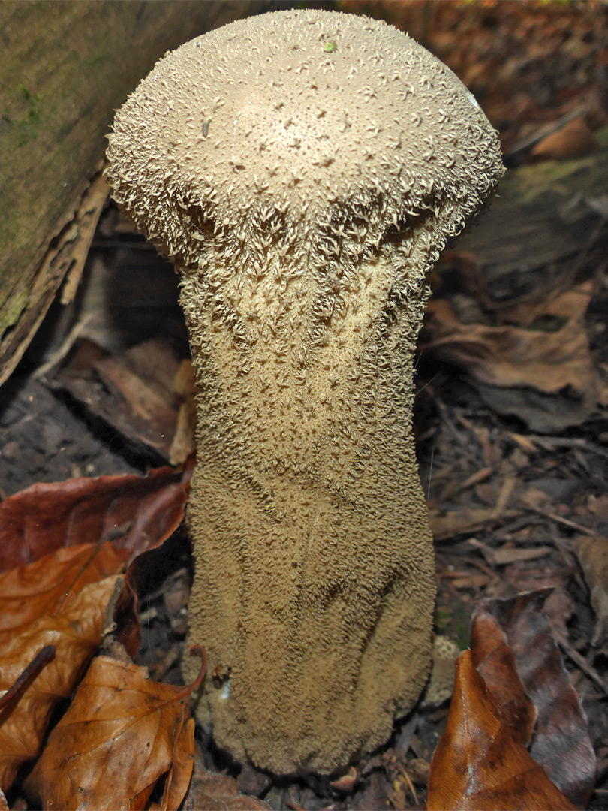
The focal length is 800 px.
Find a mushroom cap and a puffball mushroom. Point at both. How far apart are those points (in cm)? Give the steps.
Mushroom cap: at (297, 139), depth ≈ 11.5 cm
Puffball mushroom: at (305, 355), depth ≈ 12.8 cm
Difference across the image ≈ 3.0 cm
Depth difference = 12.8 − 11.5 = 1.3 cm
Straight-line distance = √(difference across the image² + depth difference²) = √(3.0² + 1.3²) = 3.3 cm
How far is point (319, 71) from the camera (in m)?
0.118
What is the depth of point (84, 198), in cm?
17.0
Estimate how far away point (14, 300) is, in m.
0.159
